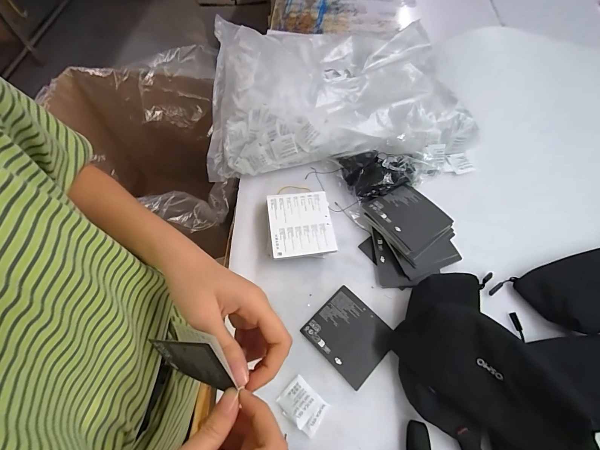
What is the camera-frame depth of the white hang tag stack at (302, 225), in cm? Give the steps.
Edge pixels: (269, 229), (332, 223)
Physical span across the line of sight ≈ 9.5 cm
Span in pixels = √((332 − 269)² + (229 − 223)²) = 63 px
Focal length ≈ 300 px
Distance = focal length × physical span ÷ span in pixels = 300 × 9.5 ÷ 63 = 45.2 cm
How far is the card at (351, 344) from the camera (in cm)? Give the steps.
Edge pixels: (320, 308), (378, 364)
Physical span across the line of sight ≈ 10.6 cm
Span in pixels = √((378 − 320)² + (364 − 308)²) = 81 px
Distance = focal length × physical span ÷ span in pixels = 300 × 10.6 ÷ 81 = 39.3 cm
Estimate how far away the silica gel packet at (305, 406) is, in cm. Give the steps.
Edge pixels: (284, 388), (320, 424)
Physical span across the line of sight ≈ 5.9 cm
Span in pixels = √((320 − 284)² + (424 − 388)²) = 51 px
Distance = focal length × physical span ÷ span in pixels = 300 × 5.9 ÷ 51 = 34.7 cm
